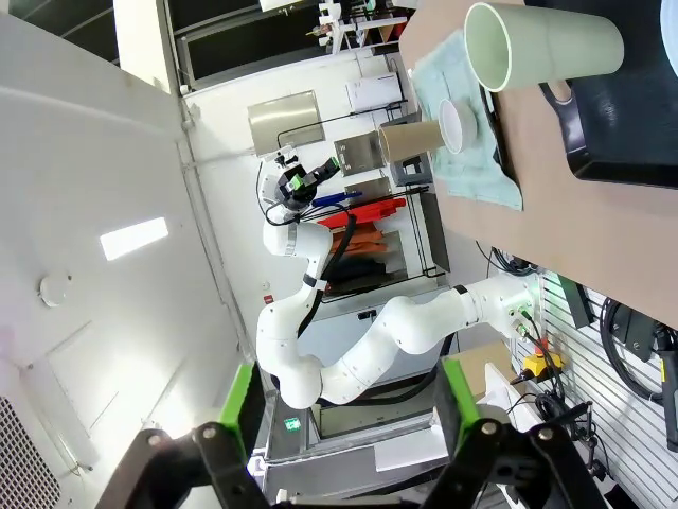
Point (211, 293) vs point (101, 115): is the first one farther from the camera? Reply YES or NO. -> YES
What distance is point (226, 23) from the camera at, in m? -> 3.60
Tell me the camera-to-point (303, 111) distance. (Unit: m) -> 4.46
